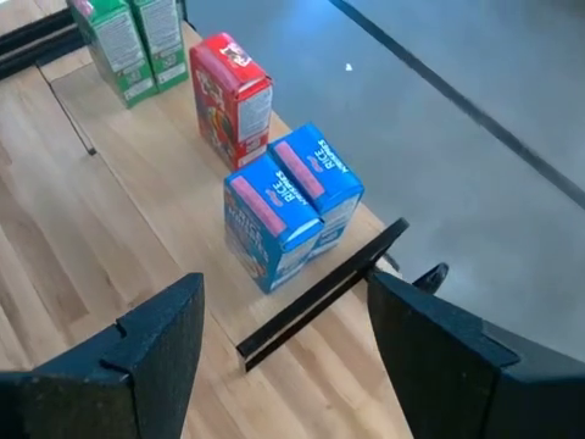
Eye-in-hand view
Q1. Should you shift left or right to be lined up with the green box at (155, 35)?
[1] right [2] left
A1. [2] left

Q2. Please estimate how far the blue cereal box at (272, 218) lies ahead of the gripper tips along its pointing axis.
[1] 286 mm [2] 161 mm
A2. [2] 161 mm

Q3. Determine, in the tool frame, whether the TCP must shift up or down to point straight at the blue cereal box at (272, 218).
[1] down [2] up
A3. [1] down

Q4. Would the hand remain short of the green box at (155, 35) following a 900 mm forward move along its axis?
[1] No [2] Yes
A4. [1] No

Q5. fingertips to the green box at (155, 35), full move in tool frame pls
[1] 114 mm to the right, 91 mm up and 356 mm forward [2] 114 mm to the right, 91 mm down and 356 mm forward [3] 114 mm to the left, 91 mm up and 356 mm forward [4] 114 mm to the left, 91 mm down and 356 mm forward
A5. [3] 114 mm to the left, 91 mm up and 356 mm forward

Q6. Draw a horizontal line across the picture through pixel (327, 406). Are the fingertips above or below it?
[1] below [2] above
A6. [2] above

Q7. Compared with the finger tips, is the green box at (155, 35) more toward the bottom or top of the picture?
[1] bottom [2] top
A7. [2] top

